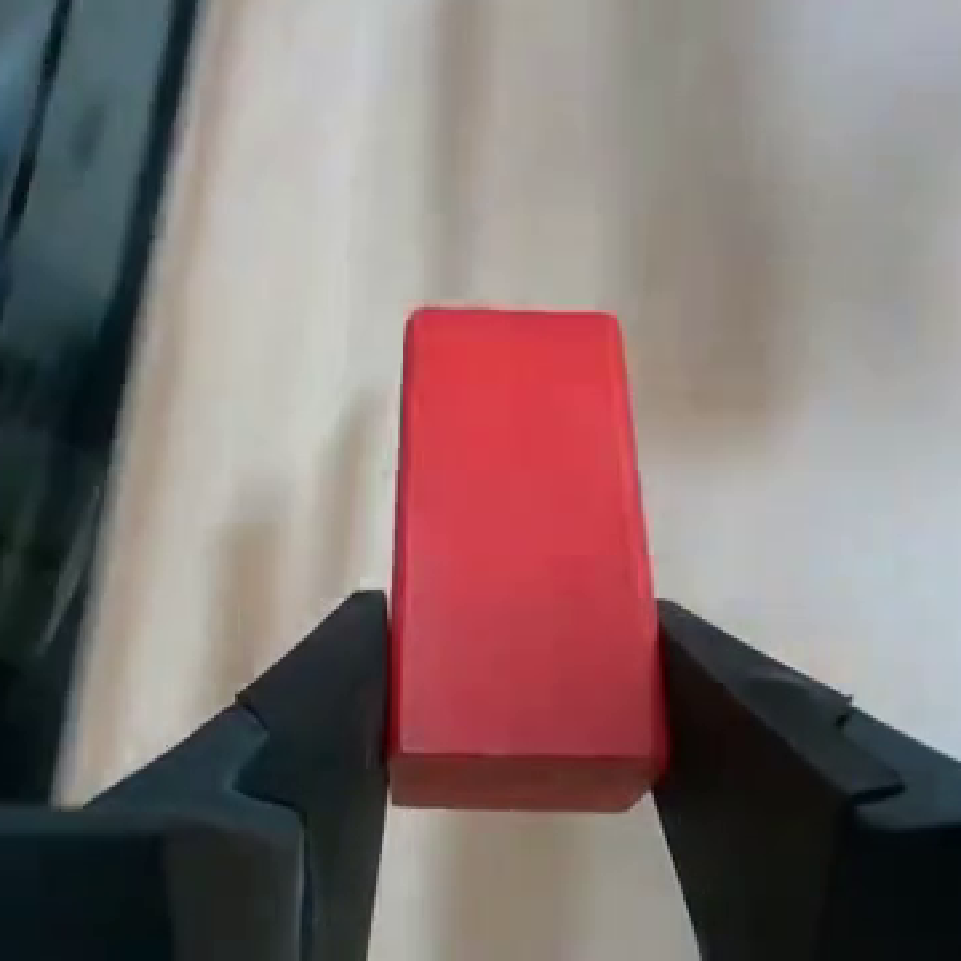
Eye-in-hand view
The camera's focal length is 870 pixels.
I'm curious how wide the red block at (527, 732) is.
28 mm
Length of the red block at (527, 732) (longest side)?
61 mm
the depth at the red block at (527, 732)?
86 mm
